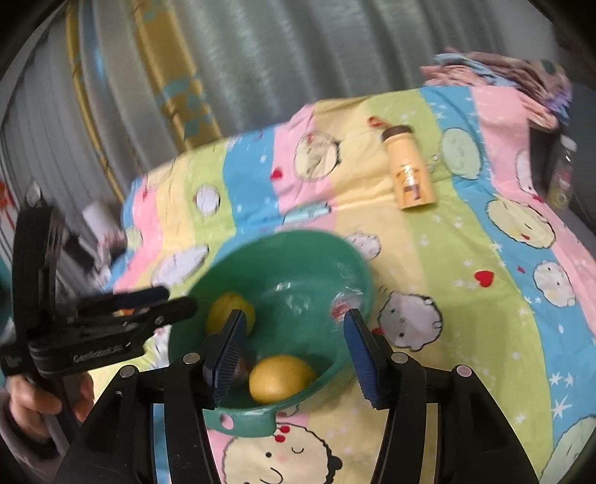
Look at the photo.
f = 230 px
### Give an estimate of the distance between the surface at <370, 442> and the surface at <402, 228>.
28.9 cm

### Taking 16 cm as the threshold, is the surface at <377, 224> beyond it from the camera? Yes or no?
Yes

### The surface at <201, 85> — depth?
71.1 cm

### Depth check: which is nearer the camera, the surface at <393, 211> or the surface at <370, 442>?
The surface at <370, 442>

### Give me the range from the camera to the surface at <250, 80>.
68.4 cm

### The surface at <218, 411> — depth?
12.2 cm

### Find the distance between the surface at <402, 228> and the camera.
32.3 cm

